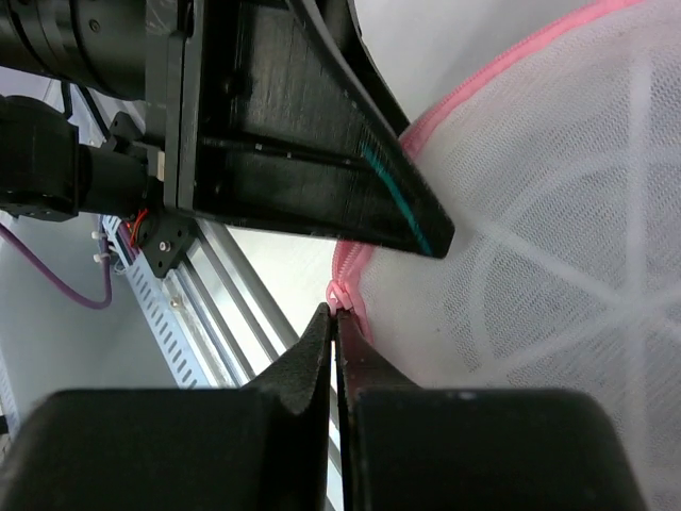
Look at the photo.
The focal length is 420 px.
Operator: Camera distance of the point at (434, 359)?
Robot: 0.165 m
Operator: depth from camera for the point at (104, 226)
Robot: 0.472 m
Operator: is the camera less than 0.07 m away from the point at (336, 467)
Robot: no
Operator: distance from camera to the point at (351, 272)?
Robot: 0.151 m
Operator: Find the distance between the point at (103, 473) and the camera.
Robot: 0.030 m
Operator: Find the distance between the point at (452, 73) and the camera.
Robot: 0.246 m
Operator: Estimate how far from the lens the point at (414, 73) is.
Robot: 0.260 m
